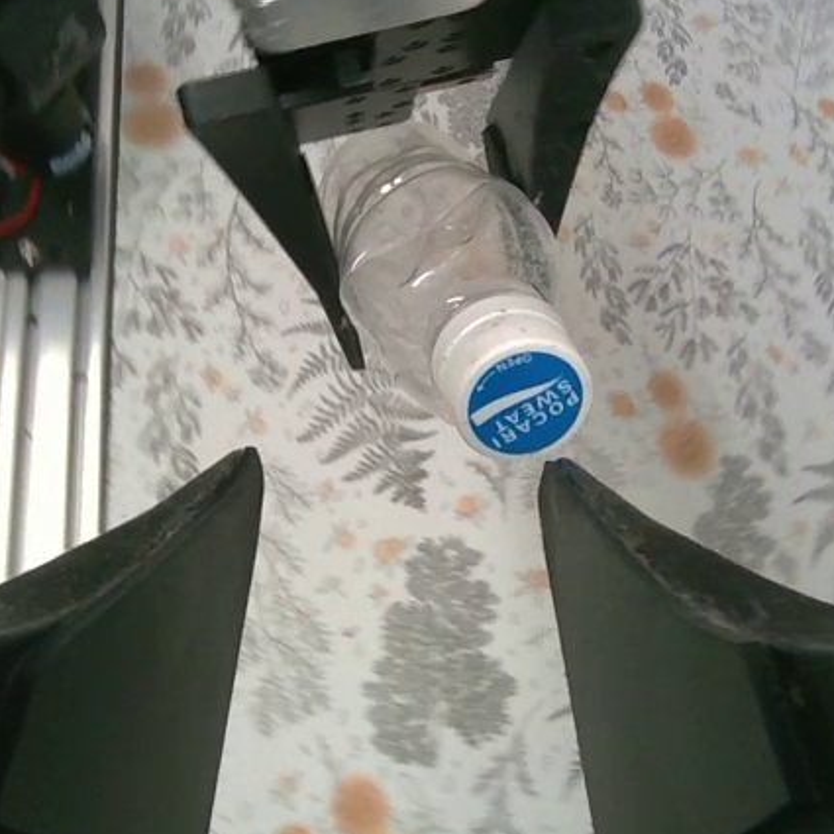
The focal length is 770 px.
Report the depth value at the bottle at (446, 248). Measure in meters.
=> It's 0.184 meters away.
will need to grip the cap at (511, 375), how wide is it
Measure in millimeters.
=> Close to 27 millimeters.
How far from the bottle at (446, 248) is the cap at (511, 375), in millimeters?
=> Approximately 46 millimeters.
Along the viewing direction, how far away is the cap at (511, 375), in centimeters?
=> Approximately 15.2 centimeters.
